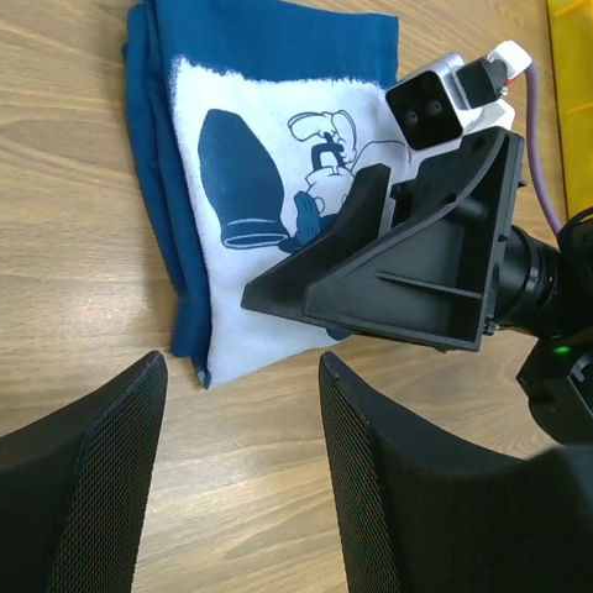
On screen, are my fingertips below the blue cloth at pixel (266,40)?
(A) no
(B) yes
B
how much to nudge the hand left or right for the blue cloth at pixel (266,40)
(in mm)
Right by 10 mm
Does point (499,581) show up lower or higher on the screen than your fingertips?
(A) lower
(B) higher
A
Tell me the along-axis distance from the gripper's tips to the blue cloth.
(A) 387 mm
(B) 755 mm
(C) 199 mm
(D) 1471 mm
C
